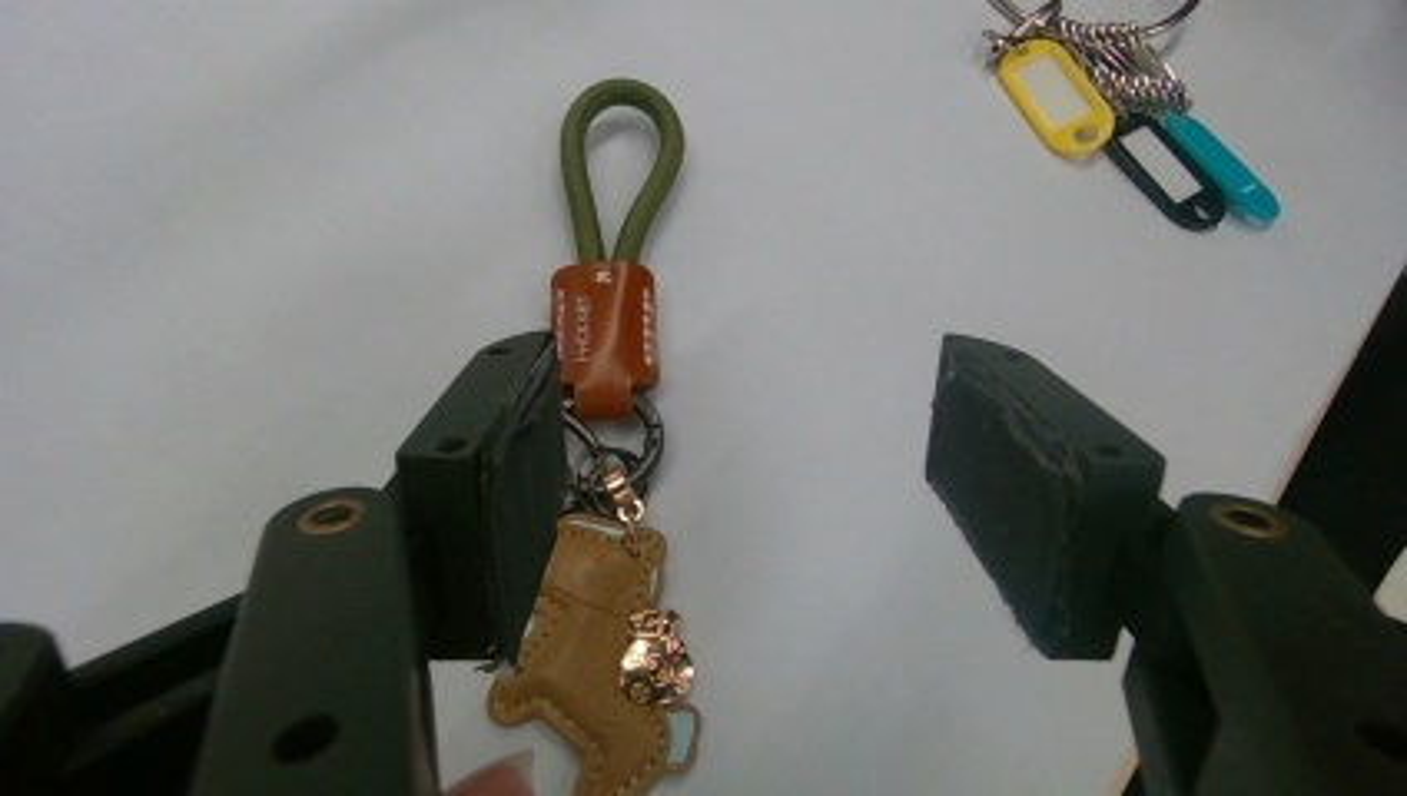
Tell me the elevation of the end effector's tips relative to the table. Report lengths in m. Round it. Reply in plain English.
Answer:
The tips are 0.07 m up.
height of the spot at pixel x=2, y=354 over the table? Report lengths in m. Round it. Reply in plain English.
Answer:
Its height is 0.00 m.
